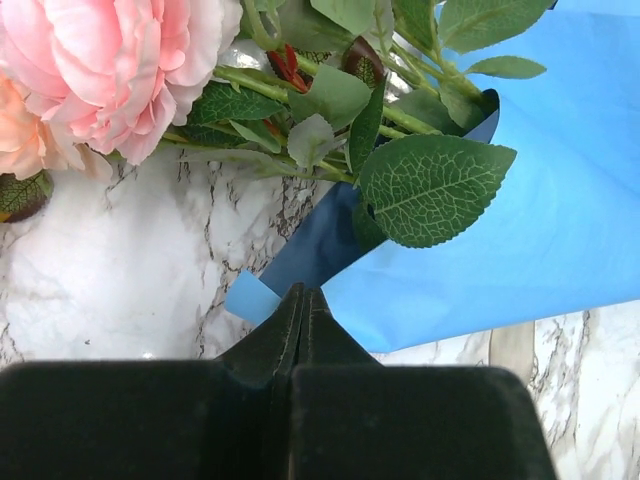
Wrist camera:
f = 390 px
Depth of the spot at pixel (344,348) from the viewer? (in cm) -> 9cm.
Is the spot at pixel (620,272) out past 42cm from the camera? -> Nope.
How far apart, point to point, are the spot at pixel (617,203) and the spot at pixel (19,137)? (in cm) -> 26cm.
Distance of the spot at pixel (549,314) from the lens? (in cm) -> 20cm.
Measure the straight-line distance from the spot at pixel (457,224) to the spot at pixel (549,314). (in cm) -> 12cm.
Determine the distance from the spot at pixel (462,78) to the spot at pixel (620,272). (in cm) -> 13cm.
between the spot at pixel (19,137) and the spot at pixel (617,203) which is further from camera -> The spot at pixel (617,203).
